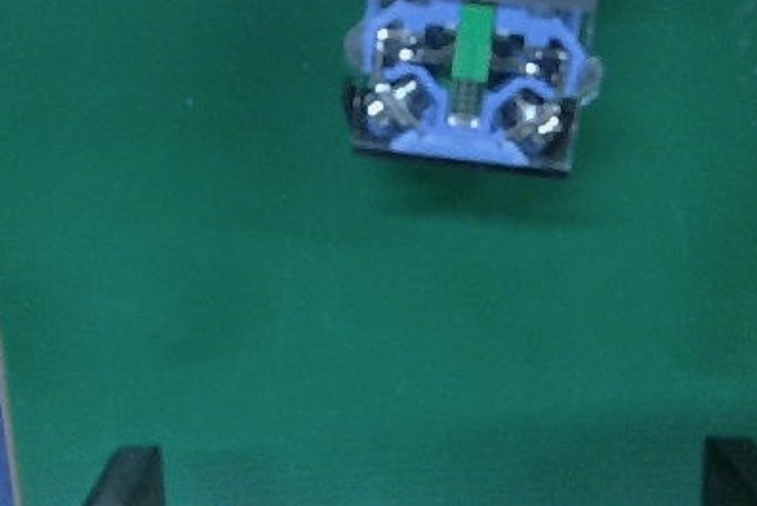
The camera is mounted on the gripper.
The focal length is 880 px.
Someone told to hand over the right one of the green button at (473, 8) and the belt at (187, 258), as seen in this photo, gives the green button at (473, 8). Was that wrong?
no
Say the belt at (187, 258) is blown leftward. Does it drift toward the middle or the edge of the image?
the edge
